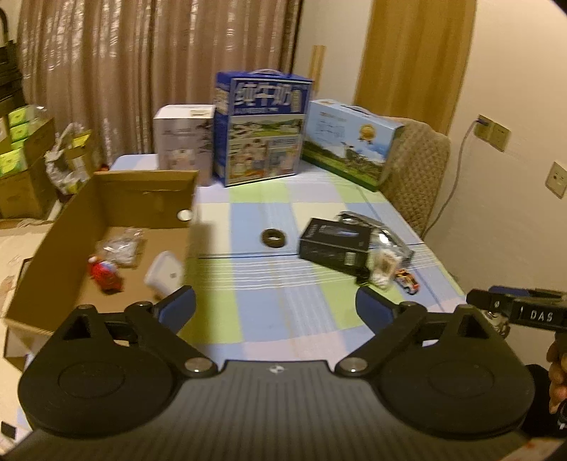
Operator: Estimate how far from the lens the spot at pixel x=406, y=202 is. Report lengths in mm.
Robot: It's roughly 1017 mm from the lens.
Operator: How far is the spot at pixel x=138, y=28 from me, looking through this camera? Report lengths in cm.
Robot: It's roughly 102.9 cm from the lens.
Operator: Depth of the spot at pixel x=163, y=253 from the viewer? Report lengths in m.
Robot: Roughly 0.368 m.
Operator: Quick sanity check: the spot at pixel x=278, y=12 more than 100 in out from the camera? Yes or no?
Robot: No.
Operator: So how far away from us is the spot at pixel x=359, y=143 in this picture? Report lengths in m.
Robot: The spot at pixel x=359, y=143 sits about 0.710 m away.
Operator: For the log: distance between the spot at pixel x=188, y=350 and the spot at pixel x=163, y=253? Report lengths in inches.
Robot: Around 13.2 in.
